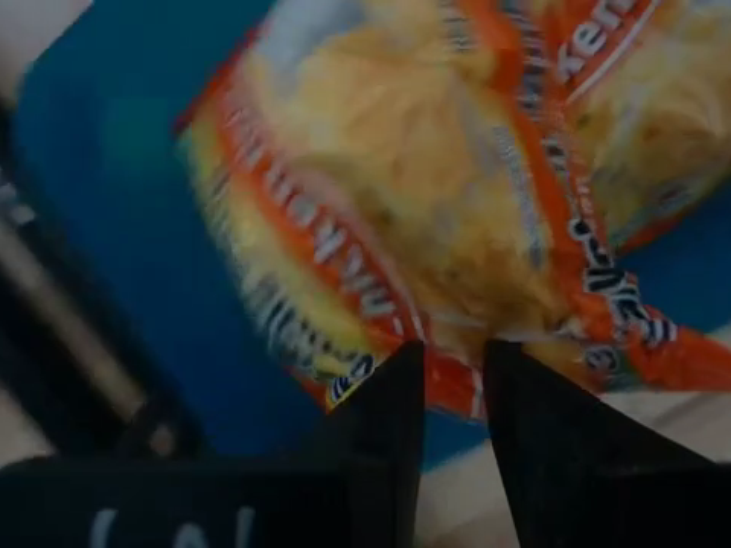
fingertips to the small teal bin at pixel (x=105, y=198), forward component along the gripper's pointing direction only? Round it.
10 cm
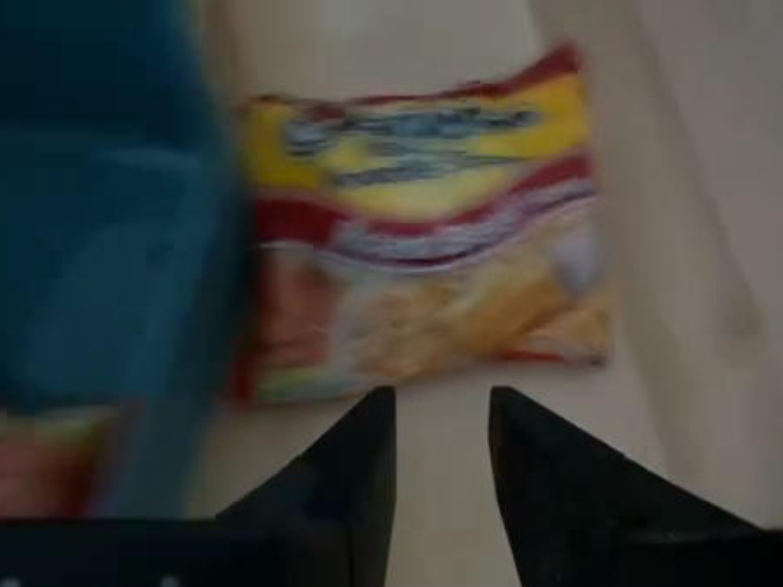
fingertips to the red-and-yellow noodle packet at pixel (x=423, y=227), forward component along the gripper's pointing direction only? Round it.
11 cm
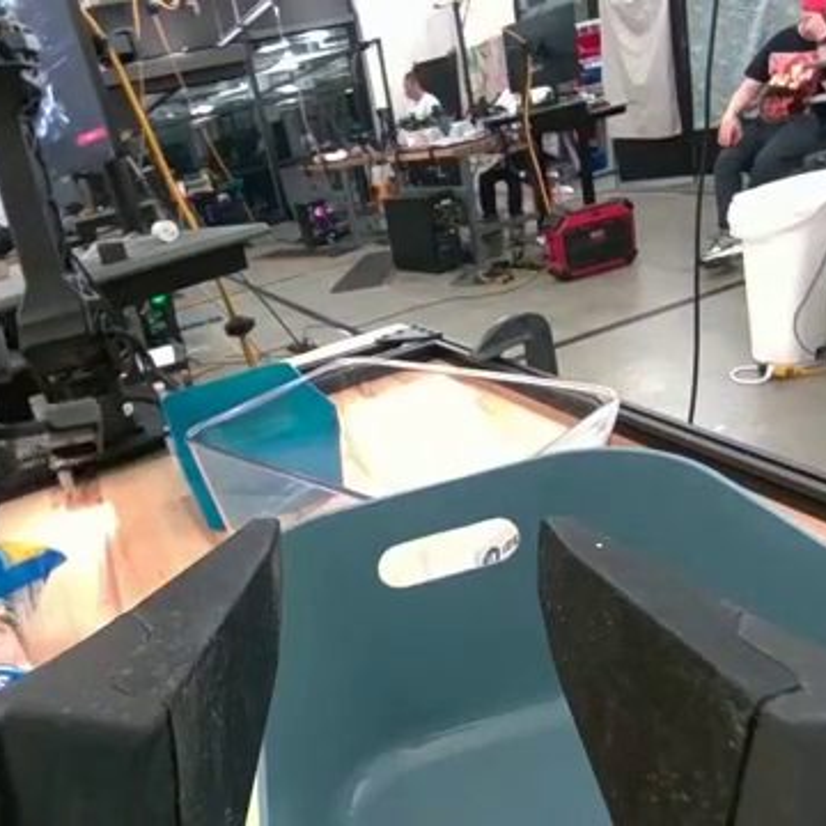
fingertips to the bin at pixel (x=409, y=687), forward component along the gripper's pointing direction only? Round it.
17 cm
